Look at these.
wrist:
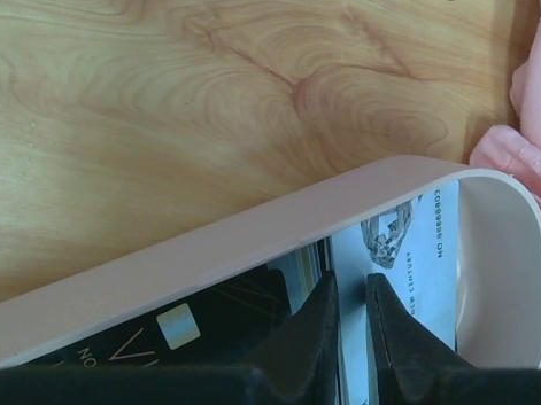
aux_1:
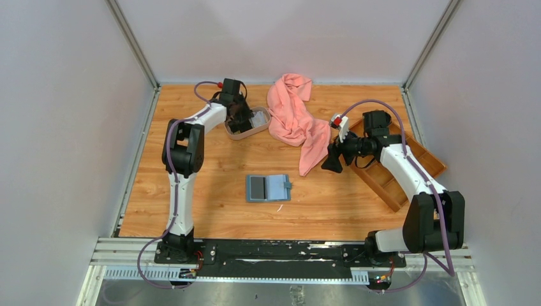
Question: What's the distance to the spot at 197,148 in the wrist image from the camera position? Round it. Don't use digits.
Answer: Fifteen centimetres

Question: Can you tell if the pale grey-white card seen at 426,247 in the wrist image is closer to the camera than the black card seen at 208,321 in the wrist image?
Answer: No

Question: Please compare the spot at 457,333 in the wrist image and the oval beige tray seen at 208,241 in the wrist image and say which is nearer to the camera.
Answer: The oval beige tray seen at 208,241 in the wrist image

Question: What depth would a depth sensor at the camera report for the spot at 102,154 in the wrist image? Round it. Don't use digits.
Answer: Fourteen centimetres

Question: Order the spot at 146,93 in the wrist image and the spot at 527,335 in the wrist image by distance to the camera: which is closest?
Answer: The spot at 146,93 in the wrist image

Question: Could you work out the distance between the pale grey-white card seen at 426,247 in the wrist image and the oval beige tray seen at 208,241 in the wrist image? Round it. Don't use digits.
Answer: Seven centimetres

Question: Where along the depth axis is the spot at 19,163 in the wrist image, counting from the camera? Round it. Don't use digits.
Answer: Fourteen centimetres

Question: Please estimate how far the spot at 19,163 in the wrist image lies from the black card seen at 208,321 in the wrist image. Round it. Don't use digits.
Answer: Six centimetres

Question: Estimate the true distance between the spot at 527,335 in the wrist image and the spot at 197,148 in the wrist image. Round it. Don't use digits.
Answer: Thirteen centimetres

